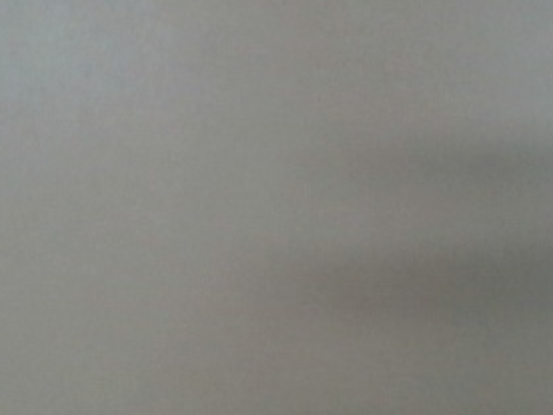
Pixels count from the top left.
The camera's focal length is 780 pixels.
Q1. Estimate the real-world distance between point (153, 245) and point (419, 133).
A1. About 19.8 centimetres

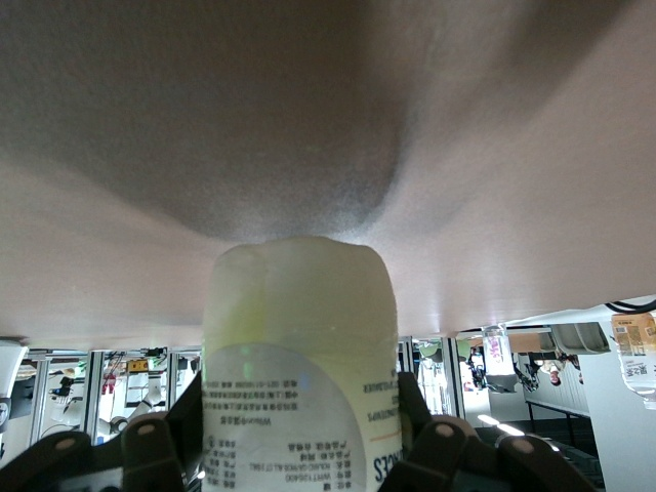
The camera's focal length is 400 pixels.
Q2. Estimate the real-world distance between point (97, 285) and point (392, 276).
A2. About 18.5 centimetres

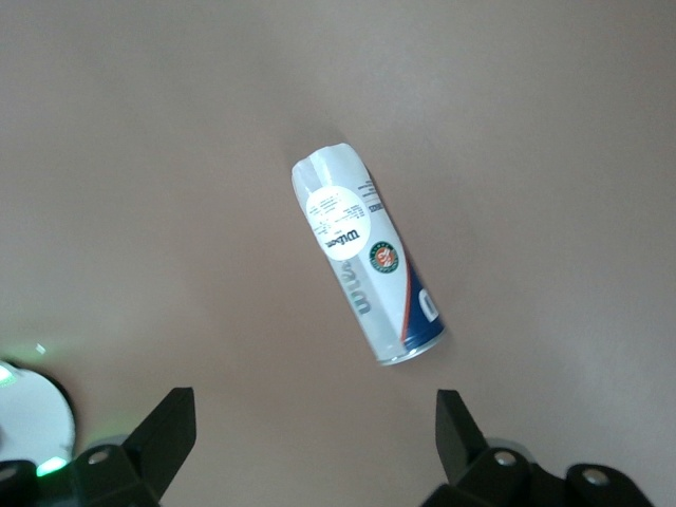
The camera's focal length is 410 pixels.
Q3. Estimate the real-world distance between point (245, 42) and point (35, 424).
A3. About 56.2 centimetres

